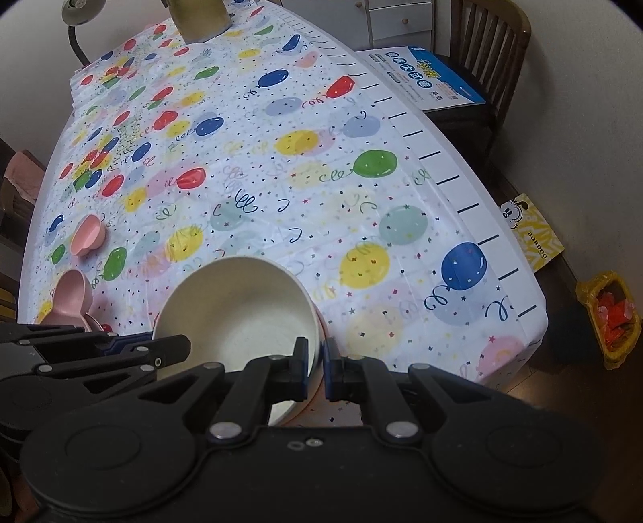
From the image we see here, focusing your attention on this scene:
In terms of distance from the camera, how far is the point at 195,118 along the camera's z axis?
16.10 inches

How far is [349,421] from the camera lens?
0.716ft

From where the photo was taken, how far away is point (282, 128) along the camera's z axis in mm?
353

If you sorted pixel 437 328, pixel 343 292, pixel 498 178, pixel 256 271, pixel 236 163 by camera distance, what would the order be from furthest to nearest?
pixel 498 178 → pixel 236 163 → pixel 343 292 → pixel 437 328 → pixel 256 271

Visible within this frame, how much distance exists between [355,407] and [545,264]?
0.974 m

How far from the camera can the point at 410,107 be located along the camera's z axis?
328 millimetres

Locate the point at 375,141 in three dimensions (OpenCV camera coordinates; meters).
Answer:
(0.069, -0.150, 0.312)

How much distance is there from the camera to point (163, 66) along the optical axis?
54.1cm

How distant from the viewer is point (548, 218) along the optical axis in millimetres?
837

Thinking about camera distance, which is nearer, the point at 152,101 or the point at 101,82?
the point at 152,101

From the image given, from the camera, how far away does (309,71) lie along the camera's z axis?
397 mm

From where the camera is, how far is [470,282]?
0.237 metres

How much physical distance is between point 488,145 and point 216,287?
3.318 feet

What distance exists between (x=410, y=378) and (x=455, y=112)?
0.867 m

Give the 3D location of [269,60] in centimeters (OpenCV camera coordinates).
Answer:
(-8.2, -38.3, 43.4)

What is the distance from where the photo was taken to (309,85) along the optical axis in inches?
15.05

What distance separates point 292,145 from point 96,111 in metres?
0.671

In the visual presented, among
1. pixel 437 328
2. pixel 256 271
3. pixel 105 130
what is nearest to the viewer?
pixel 256 271

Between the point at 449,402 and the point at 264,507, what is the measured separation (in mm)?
50

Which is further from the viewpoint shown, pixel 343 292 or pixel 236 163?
pixel 236 163

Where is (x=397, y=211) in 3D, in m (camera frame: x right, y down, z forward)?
(0.079, -0.060, 0.277)

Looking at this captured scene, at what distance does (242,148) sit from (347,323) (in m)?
0.258

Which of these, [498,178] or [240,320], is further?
[498,178]
